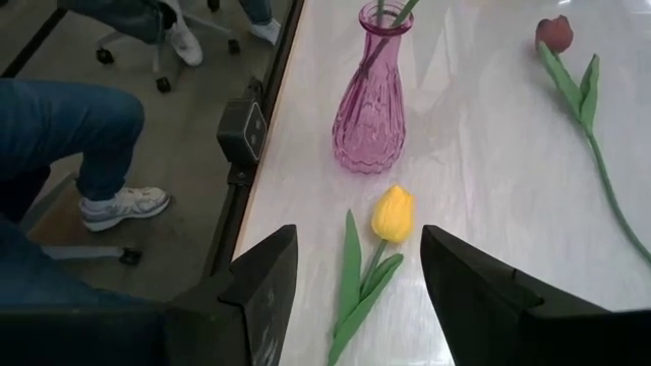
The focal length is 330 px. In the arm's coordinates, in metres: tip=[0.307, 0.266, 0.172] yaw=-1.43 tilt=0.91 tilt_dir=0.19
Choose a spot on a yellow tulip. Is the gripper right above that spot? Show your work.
Yellow tulip: at (394, 215)
Where the gripper would land: (357, 322)
Error right in the image ≈ 0.033 m
Error up in the image ≈ 0.081 m
Image right, in the arm's axes = (cos(yaw), sin(yaw)) = (cos(-1.43), sin(-1.43)) = (0.140, -0.990)
Image up, in the arm's axes = (-sin(yaw), cos(yaw)) = (0.990, 0.140)
Move = error right × image right + error up × image up = 0.033 × (0.140, -0.990) + 0.081 × (0.990, 0.140) = (0.085, -0.021) m
New position = tip + move = (0.307, 0.266) + (0.085, -0.021) = (0.392, 0.245) m
Distance to move = √(0.085² + (-0.021)²) = 0.088 m
Lined up (within 0.02 m)? 0.088 ≥ 0.02, so no
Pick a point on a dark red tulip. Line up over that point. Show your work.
Dark red tulip: at (554, 34)
Where the gripper would land: (357, 322)
Error right in the image ≈ 0.247 m
Error up in the image ≈ 0.315 m
Image right, in the arm's axes = (cos(yaw), sin(yaw)) = (cos(-1.43), sin(-1.43)) = (0.140, -0.990)
Image up, in the arm's axes = (-sin(yaw), cos(yaw)) = (0.990, 0.140)
Move = error right × image right + error up × image up = 0.247 × (0.140, -0.990) + 0.315 × (0.990, 0.140) = (0.346, -0.200) m
New position = tip + move = (0.307, 0.266) + (0.346, -0.200) = (0.653, 0.066) m
Distance to move = √(0.346² + (-0.200)²) = 0.400 m
Lined up already (within 0.02 m)? 0.400 ≥ 0.02, so no
